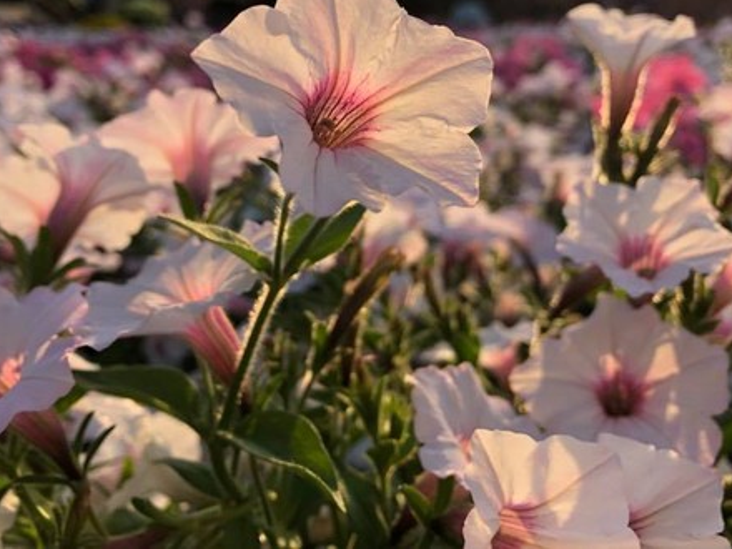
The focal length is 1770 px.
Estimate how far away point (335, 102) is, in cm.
37.8
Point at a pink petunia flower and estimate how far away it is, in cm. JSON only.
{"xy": [353, 92], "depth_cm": 37.8}
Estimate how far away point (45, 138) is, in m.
0.488
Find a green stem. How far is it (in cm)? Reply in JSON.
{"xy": [258, 320], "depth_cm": 38.8}
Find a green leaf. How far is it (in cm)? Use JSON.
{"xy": [147, 388], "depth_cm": 42.2}
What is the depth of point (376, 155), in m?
0.369
